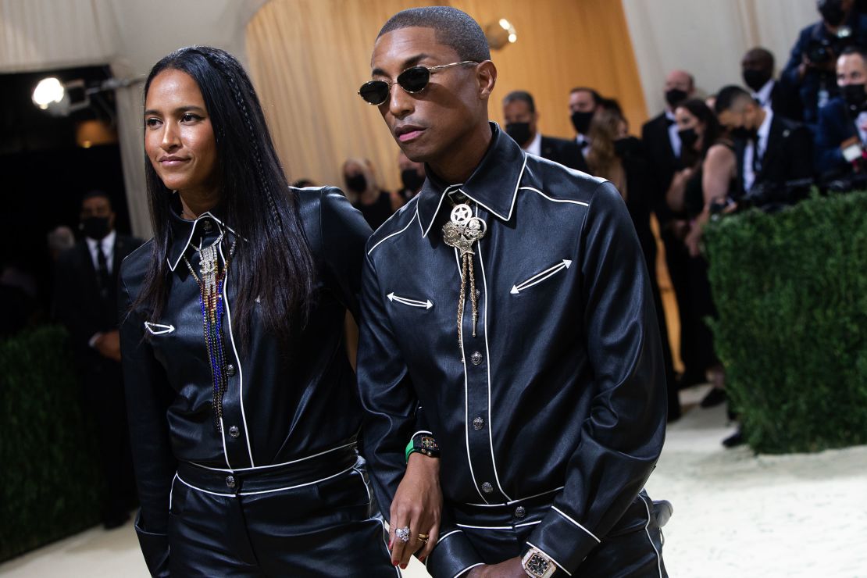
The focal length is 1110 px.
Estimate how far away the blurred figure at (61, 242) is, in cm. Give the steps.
Edge pixels: (56, 226), (56, 260)
Actual size ≈ 28.0 cm
Apparent size = 260 − 226 = 34 px
Depth = focal length × actual size / apparent size = 1110 × 28.0 / 34 = 914.1 cm
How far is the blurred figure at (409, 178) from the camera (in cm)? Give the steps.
Edge pixels: (401, 152), (401, 204)
Actual size ≈ 35.4 cm
Apparent size = 204 − 152 = 52 px
Depth = focal length × actual size / apparent size = 1110 × 35.4 / 52 = 755.7 cm
